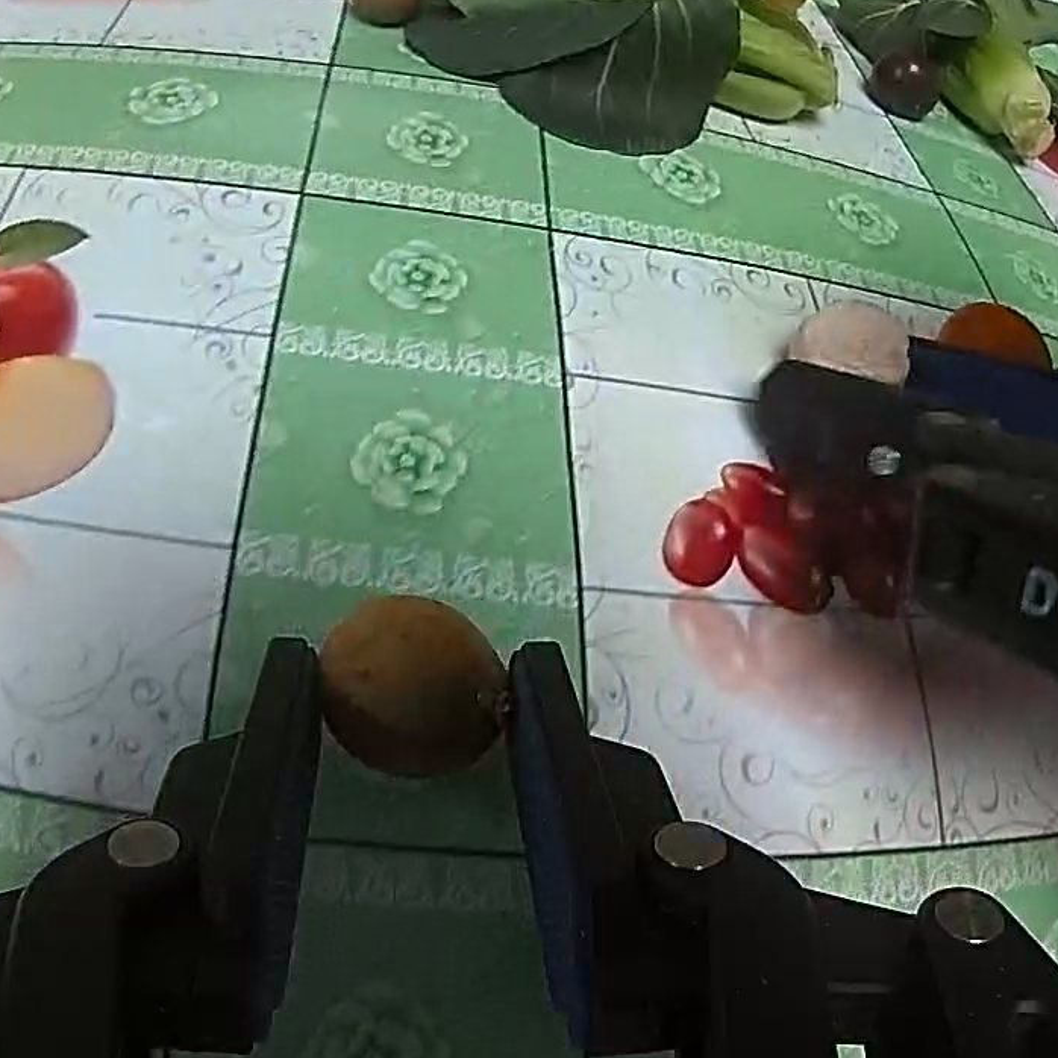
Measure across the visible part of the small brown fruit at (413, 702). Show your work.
Physical span ≈ 2.3 cm
Edges: (413, 596), (413, 778)
Span in the image = 778 − 596 = 182 px
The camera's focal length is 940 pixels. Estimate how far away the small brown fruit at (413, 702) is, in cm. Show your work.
Depth = focal length × physical span ÷ span in the image = 940 × 2.3 ÷ 182 = 11.9 cm
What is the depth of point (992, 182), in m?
0.277
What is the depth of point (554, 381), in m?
0.185
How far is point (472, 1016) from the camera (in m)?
0.113
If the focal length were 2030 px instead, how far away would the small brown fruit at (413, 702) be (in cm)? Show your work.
Depth = focal length × physical span ÷ span in the image = 2030 × 2.3 ÷ 182 = 25.7 cm
